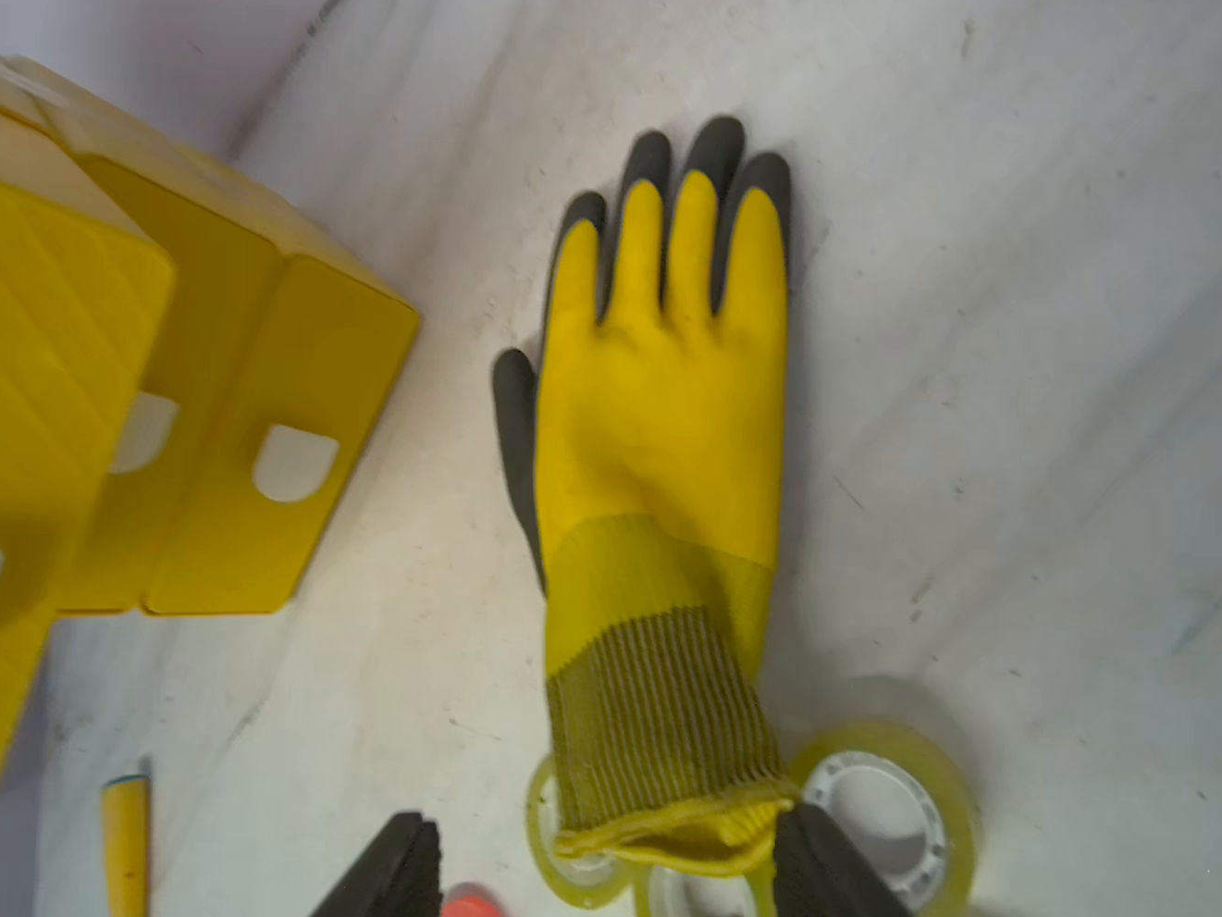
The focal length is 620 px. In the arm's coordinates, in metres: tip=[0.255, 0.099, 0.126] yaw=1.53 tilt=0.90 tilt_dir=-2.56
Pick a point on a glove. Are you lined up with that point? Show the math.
Glove: at (644, 436)
Going straight down, the gripper lands at: (819, 752)
Gap right in the image ≈ -0.044 m
Gap up in the image ≈ 0.088 m
Image right, in the arm's axes = (cos(yaw), sin(yaw)) = (cos(1.53), sin(1.53)) = (0.041, 0.999)
Image up, in the arm's axes = (-sin(yaw), cos(yaw)) = (-0.999, 0.041)
Move = gap right × image right + gap up × image up = -0.044 × (0.041, 0.999) + 0.088 × (-0.999, 0.041) = (-0.090, -0.040) m
Target = tip + move = (0.255, 0.099) + (-0.090, -0.040) = (0.165, 0.059) m
Length of the move = √((-0.090)² + (-0.040)²) = 0.098 m
Lined up (within 0.02 m)? 0.098 ≥ 0.02, so no
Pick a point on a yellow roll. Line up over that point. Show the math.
Yellow roll: at (872, 751)
Going straight down, the gripper lands at: (819, 752)
Gap right in the image ≈ 0.016 m
Gap up in the image ≈ 0.002 m
Image right, in the arm's axes = (cos(yaw), sin(yaw)) = (cos(1.53), sin(1.53)) = (0.041, 0.999)
Image up, in the arm's axes = (-sin(yaw), cos(yaw)) = (-0.999, 0.041)
Move = gap right × image right + gap up × image up = 0.016 × (0.041, 0.999) + 0.002 × (-0.999, 0.041) = (-0.001, 0.016) m
Target = tip + move = (0.255, 0.099) + (-0.001, 0.016) = (0.254, 0.115) m
Length of the move = √((-0.001)² + 0.016²) = 0.016 m
Lined up before moving (within 0.02 m)? 0.016 < 0.02, so yes
